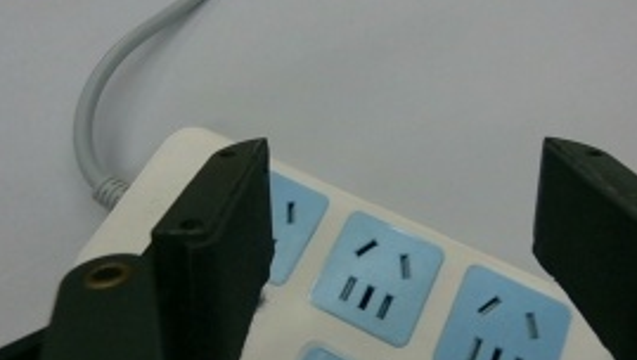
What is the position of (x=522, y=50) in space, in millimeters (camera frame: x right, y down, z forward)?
(97, -61, 234)

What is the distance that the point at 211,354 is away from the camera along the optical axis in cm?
7.5

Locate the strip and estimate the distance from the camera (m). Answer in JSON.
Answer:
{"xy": [384, 301], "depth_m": 0.162}

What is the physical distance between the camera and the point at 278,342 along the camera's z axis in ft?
0.527

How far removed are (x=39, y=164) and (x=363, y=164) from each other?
0.139 meters

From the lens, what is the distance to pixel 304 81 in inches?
9.34

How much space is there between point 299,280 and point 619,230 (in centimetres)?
10.8

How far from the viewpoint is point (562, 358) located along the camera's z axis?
149 millimetres

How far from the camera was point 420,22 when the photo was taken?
0.809 ft

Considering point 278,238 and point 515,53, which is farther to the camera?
point 515,53

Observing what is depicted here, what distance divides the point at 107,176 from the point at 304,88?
90mm

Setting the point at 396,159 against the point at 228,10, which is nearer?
the point at 396,159

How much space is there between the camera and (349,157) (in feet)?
0.716

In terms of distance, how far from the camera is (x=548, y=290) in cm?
15.8

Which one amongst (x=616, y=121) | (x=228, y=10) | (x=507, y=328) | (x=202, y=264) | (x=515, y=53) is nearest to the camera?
(x=202, y=264)

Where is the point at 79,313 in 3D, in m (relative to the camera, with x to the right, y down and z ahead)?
(-0.028, 0.016, 0.065)

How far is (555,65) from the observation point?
22.8 cm

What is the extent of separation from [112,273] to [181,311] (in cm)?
1.0
